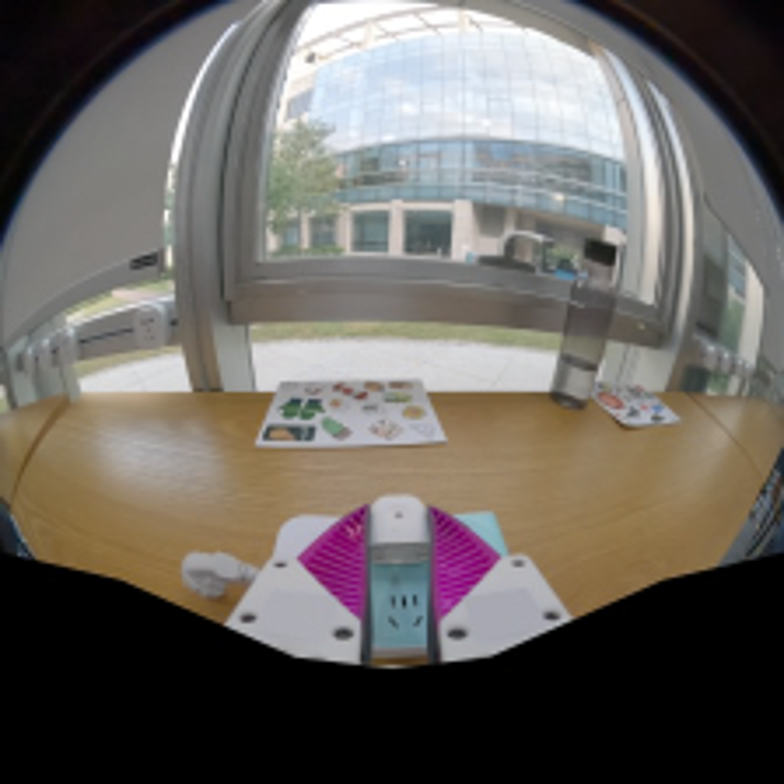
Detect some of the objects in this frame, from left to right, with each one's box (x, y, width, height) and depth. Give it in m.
- white power plug: [133, 304, 39, 46]; 0.366 m
- white power plug: [182, 553, 77, 45]; 0.136 m
- sticker sheet: [256, 378, 192, 70]; 0.384 m
- clear water bottle: [550, 242, 66, 168]; 0.336 m
- sticker sheet: [595, 385, 84, 42]; 0.423 m

